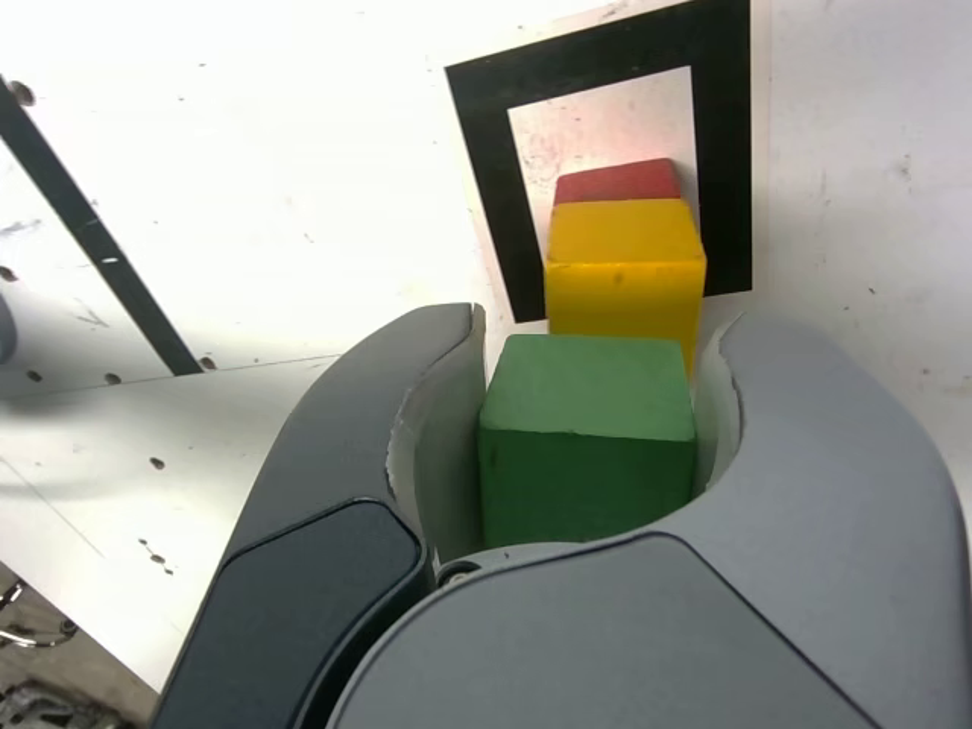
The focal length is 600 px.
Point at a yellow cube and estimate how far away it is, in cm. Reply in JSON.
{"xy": [626, 258], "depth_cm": 15.0}
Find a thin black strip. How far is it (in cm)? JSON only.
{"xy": [32, 151], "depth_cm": 24.6}
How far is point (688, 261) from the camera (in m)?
0.146
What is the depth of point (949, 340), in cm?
23.5
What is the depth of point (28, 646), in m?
2.290
